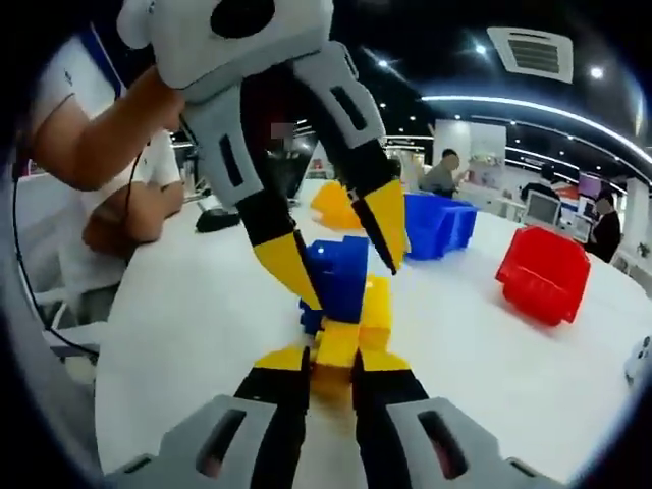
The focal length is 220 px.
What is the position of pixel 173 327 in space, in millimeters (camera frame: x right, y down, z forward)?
(-129, 66, 133)

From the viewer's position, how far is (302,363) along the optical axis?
8.4 centimetres

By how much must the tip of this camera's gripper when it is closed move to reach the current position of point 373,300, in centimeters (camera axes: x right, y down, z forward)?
(1.7, -2.0, 1.1)

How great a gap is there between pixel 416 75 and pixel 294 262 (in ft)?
12.824

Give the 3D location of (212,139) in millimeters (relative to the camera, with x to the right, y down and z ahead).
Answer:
(-55, -50, 80)

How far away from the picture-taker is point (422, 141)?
14.760 feet

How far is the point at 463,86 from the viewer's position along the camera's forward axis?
7.363ft

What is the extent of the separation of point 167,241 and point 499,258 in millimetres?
594

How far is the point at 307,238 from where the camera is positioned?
342 millimetres

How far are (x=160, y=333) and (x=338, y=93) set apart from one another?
20.6cm

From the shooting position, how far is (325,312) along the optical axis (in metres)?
0.123

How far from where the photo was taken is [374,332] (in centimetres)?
11.7

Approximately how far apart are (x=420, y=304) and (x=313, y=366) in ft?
0.432

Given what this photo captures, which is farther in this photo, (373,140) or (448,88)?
(448,88)

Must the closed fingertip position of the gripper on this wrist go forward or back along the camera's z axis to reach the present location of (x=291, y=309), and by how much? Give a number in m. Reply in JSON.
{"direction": "forward", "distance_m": 0.049}

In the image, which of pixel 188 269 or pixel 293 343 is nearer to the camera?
pixel 293 343

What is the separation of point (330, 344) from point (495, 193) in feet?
12.983

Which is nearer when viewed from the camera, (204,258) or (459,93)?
(204,258)

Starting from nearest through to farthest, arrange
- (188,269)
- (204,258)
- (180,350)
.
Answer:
(180,350), (188,269), (204,258)

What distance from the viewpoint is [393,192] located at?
0.314ft

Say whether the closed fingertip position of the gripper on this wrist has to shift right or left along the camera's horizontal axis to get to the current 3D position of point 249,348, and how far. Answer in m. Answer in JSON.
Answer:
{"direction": "left", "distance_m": 0.068}

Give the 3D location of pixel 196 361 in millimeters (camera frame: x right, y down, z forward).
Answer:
(-91, 78, 109)

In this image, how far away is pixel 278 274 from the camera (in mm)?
100

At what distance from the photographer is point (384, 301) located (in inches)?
5.41

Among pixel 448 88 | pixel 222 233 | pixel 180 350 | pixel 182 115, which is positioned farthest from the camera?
pixel 448 88

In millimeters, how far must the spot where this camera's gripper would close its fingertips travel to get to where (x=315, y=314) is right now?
28

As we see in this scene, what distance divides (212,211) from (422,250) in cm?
37.3
